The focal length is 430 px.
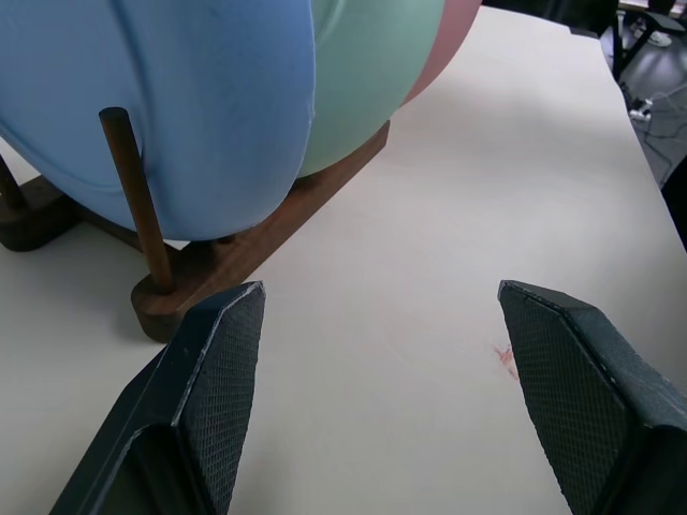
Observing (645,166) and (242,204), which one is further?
(645,166)

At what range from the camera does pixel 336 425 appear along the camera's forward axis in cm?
15.1

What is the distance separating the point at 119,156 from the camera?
0.396 ft

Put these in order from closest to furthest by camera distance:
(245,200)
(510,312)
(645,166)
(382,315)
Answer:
(510,312), (245,200), (382,315), (645,166)

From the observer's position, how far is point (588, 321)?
7.3cm

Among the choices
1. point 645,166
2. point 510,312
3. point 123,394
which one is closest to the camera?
point 123,394

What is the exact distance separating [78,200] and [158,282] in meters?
0.050

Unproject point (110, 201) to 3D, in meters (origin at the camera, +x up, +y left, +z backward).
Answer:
(0.023, 0.089, -0.159)

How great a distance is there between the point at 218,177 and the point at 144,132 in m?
0.025

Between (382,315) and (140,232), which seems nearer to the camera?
(140,232)

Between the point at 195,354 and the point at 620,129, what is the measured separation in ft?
1.425

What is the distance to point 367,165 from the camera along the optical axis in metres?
0.285

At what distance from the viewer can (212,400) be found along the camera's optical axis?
6.7 centimetres

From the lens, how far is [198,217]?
0.484ft

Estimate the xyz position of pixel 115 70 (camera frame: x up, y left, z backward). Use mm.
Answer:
(52, 63, -114)

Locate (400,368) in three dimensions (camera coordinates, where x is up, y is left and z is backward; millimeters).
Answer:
(-45, -23, -174)

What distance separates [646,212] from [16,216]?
367mm

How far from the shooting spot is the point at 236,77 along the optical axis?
10.6 cm

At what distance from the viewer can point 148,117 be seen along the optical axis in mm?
120

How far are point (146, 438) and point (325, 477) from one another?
9.5 centimetres

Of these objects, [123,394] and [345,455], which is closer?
[123,394]

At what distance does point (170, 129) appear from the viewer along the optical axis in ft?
0.394

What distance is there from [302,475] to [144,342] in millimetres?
85
